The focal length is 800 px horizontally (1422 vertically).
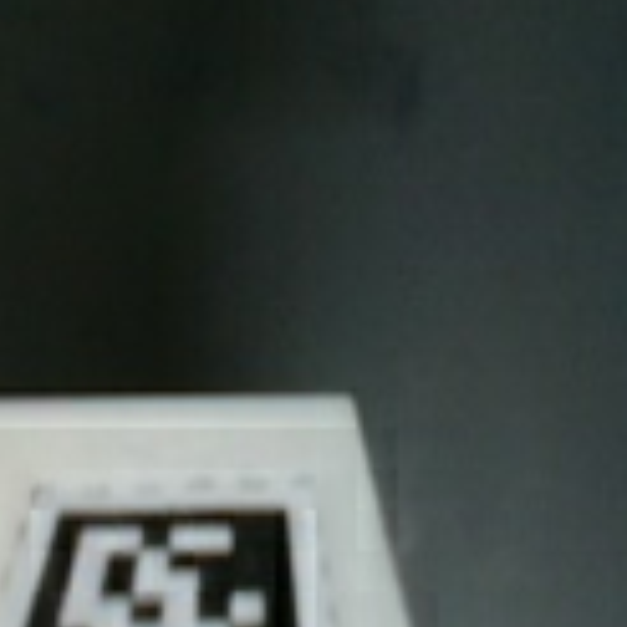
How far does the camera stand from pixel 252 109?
12.8cm

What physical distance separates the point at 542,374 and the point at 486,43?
33 mm

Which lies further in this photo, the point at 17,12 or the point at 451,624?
the point at 451,624

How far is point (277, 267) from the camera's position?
0.133m

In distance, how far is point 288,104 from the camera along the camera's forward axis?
12.9cm

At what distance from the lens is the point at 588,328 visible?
0.455ft

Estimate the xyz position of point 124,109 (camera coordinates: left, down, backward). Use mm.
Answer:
(30, -18, -127)

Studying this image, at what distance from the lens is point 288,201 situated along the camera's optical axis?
0.430ft

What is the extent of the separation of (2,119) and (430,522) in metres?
0.081

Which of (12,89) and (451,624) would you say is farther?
(451,624)

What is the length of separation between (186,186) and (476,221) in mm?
47

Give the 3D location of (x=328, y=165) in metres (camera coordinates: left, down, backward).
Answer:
(-0.002, -0.013, -0.131)

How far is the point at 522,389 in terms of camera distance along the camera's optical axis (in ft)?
0.458

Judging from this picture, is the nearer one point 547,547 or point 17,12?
point 17,12

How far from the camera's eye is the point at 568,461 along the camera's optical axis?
14.2 centimetres

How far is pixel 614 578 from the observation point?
14.7 centimetres

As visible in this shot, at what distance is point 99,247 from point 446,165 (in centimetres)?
5.7

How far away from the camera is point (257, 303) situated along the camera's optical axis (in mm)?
133

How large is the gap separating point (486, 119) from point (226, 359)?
4.7cm

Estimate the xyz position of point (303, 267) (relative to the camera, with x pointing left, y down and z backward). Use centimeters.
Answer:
(0.2, -0.4, -13.3)
